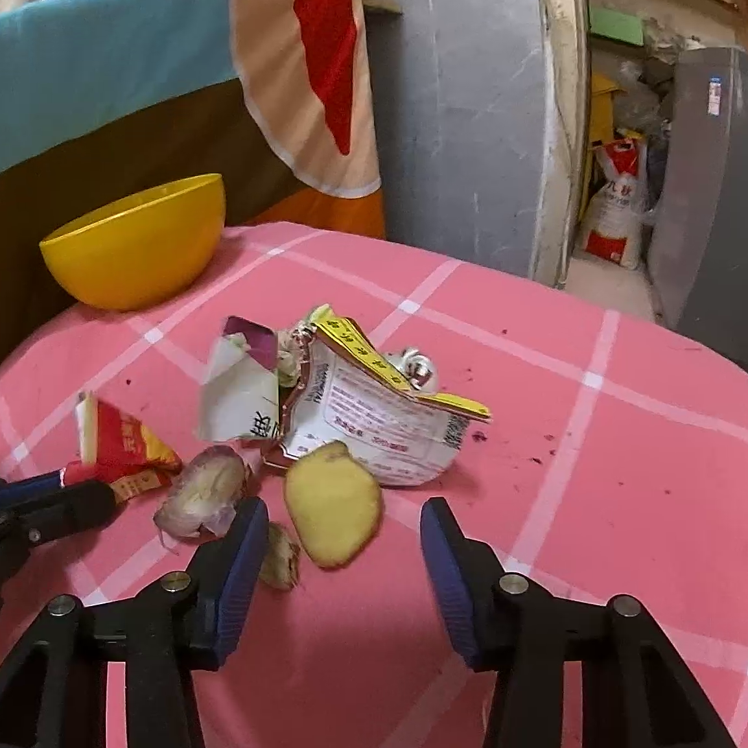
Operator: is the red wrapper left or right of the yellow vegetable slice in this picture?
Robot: left
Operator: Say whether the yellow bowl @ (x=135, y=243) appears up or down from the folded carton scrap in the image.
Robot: up
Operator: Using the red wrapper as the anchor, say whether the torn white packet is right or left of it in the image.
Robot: right
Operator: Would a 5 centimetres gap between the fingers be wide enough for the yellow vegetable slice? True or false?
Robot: true
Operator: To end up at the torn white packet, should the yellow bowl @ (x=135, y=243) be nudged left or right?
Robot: right
